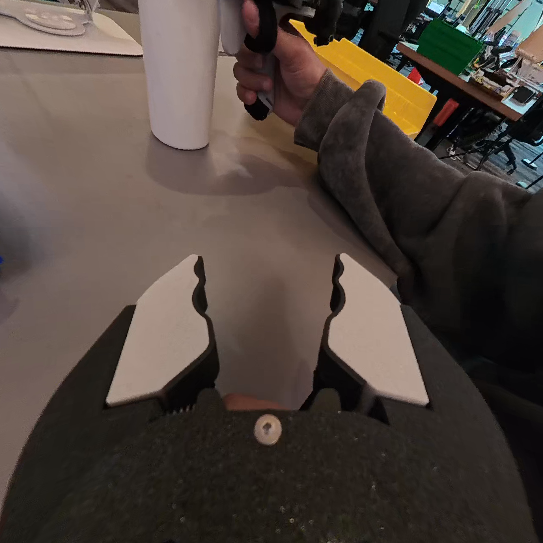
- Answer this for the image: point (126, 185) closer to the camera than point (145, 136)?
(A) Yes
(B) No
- A
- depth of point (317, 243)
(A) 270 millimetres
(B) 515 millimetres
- A
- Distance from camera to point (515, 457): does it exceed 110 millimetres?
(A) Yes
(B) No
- A
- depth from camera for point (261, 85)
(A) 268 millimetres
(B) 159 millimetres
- A
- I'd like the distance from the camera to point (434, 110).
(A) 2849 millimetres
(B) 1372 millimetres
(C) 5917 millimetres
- B
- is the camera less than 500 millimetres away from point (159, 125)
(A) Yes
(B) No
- A
